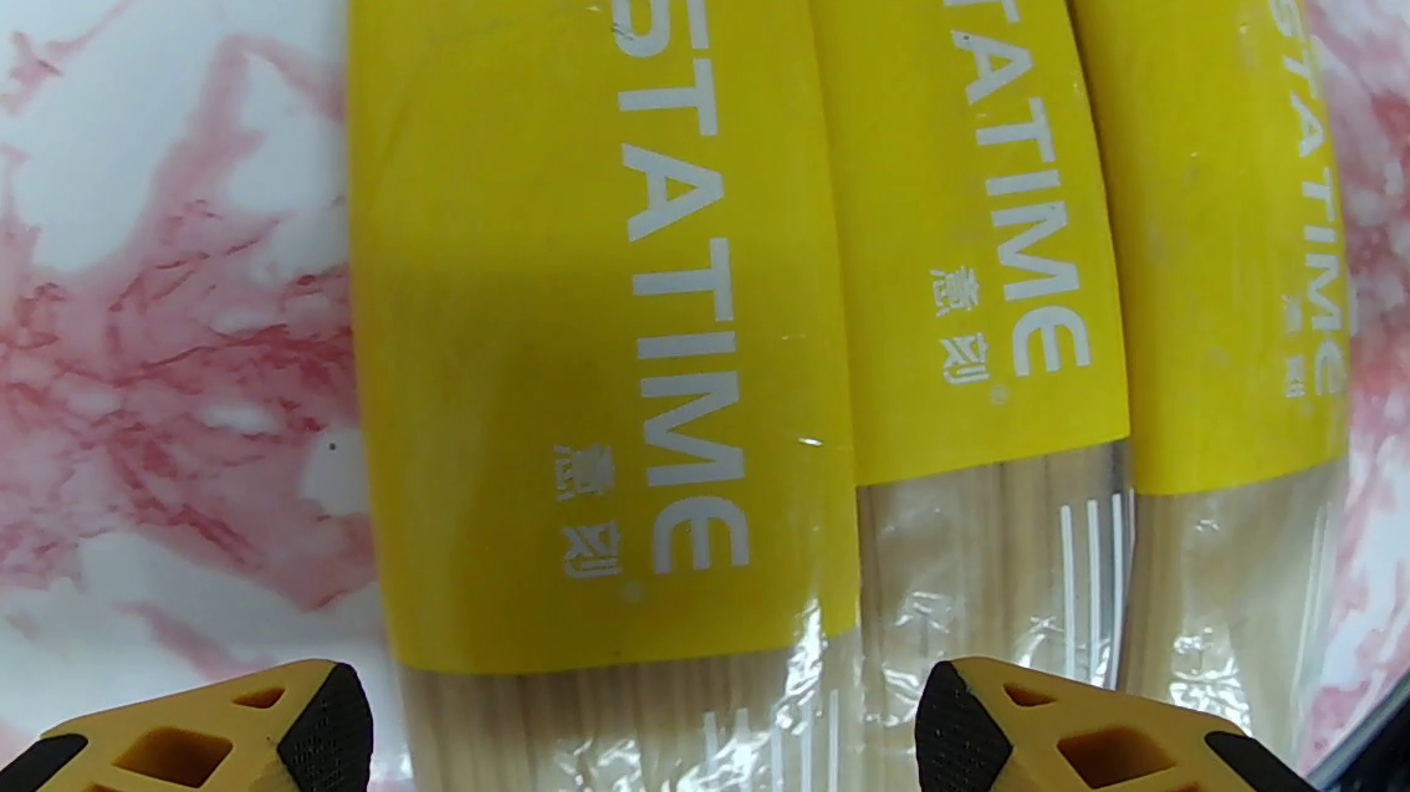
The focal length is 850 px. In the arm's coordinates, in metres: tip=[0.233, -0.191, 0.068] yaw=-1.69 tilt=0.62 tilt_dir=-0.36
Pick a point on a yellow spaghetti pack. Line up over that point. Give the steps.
Yellow spaghetti pack: pixel (1195, 41)
Going straight down, the gripper lands at: (557, 611)
Gap right in the picture ≈ 0.130 m
Gap up in the picture ≈ 0.105 m
Picture right, in the arm's axes = (cos(yaw), sin(yaw)) = (cos(-1.69), sin(-1.69)) = (-0.119, -0.993)
Picture up, in the arm's axes = (-sin(yaw), cos(yaw)) = (0.993, -0.119)
Move = gap right × picture right + gap up × picture up = 0.130 × (-0.119, -0.993) + 0.105 × (0.993, -0.119) = (0.089, -0.142) m
Target = tip + move = (0.233, -0.191) + (0.089, -0.142) = (0.322, -0.333) m
Length of the move = √(0.089² + (-0.142)²) = 0.168 m
Lined up before the move (within 0.02 m)? 0.168 ≥ 0.02, so no
